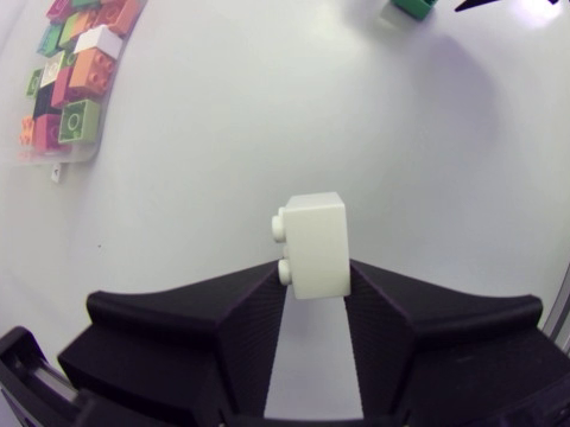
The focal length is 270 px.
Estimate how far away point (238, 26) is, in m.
0.164
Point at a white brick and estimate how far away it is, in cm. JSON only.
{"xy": [316, 248], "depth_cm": 9.5}
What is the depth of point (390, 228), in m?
0.168
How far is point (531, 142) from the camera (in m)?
0.169
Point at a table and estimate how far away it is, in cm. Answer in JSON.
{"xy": [456, 191], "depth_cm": 16.8}
